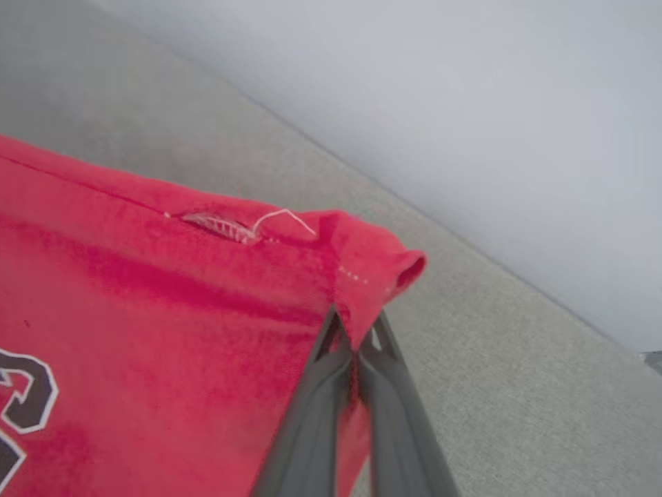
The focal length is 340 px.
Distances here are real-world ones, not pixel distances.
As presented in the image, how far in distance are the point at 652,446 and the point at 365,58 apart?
41.8cm

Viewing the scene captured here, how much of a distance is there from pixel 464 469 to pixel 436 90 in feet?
1.03

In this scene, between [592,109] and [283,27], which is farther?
[283,27]

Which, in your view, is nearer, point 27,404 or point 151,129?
point 27,404

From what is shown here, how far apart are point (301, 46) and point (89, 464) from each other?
38.7cm

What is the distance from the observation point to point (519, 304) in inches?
11.02

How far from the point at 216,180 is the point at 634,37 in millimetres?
315

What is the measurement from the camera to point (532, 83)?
0.26m

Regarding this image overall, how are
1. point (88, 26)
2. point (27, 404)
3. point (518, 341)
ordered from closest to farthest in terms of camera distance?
point (27, 404) → point (518, 341) → point (88, 26)

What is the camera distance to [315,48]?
0.34m

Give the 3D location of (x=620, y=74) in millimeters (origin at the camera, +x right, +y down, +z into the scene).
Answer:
(205, -124, 224)

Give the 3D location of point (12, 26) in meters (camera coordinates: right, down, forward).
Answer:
(-0.327, -0.228, 0.342)

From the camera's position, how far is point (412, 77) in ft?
1.04

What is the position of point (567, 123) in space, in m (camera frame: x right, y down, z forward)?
(0.200, -0.105, 0.273)

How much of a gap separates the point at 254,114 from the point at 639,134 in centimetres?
32.3

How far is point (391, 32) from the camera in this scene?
0.956ft

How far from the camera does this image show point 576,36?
0.22 metres

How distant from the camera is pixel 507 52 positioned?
0.26 meters

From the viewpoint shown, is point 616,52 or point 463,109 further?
point 463,109

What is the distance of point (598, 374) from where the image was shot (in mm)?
266

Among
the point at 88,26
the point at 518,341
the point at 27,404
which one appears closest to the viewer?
the point at 27,404

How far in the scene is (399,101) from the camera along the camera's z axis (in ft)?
1.13

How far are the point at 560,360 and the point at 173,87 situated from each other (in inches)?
16.60
